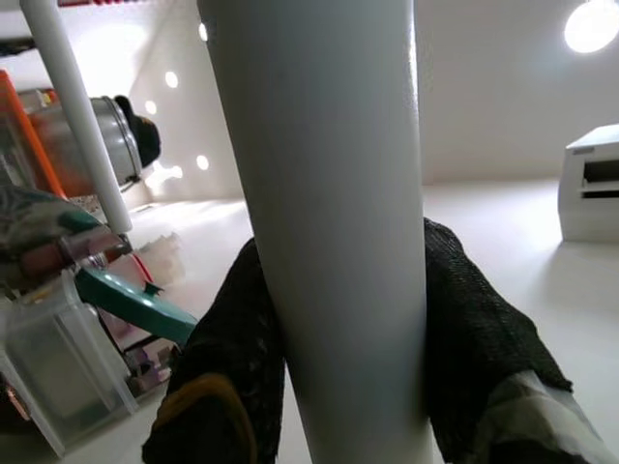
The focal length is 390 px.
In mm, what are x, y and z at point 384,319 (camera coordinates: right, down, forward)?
(12, 14, 61)

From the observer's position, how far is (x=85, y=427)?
83.4 centimetres

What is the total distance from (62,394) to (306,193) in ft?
3.244

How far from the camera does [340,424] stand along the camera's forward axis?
2.83 inches

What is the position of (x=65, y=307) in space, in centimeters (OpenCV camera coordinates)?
(-51.1, 16.8, 81.8)

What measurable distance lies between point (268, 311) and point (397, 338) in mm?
22

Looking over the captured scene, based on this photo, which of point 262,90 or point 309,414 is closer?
point 262,90

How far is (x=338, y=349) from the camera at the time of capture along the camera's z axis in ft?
0.208

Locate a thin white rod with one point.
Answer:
[72, 115]

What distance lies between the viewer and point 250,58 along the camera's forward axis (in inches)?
2.11

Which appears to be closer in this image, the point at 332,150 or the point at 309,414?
the point at 332,150

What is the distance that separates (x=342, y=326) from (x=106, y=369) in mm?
940

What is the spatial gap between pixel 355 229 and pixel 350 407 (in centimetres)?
3.4

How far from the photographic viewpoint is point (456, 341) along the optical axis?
0.196 ft

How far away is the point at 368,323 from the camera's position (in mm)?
61

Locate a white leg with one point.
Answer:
[330,174]

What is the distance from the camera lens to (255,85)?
5.5 centimetres

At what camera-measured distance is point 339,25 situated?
1.98 inches
